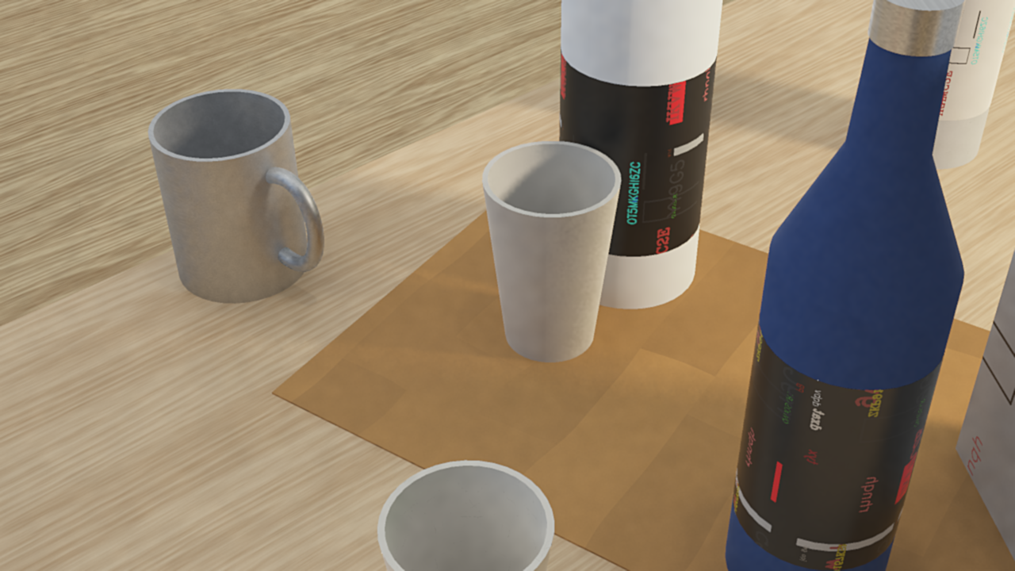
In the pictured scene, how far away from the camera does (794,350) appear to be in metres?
0.500

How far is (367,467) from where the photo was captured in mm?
672

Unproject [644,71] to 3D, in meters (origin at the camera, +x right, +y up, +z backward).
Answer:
(0.073, 0.114, -0.671)

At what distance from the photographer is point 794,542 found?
1.827 feet

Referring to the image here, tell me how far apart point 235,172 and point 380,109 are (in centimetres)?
150.2

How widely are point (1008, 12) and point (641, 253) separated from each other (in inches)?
12.18

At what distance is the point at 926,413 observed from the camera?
0.525 meters

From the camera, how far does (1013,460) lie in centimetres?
60.9

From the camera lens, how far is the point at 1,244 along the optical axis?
1.903m

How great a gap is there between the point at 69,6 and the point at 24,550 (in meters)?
2.138

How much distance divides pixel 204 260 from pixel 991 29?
0.531m

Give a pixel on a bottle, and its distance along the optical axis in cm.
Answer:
(853, 320), 47.5 cm

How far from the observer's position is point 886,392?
496 millimetres

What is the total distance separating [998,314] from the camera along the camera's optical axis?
2.014 ft

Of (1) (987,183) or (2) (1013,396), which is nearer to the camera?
(2) (1013,396)

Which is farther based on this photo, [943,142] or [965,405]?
[943,142]

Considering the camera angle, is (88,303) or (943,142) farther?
(943,142)

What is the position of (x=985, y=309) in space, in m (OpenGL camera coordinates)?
(0.293, -0.015, -0.770)
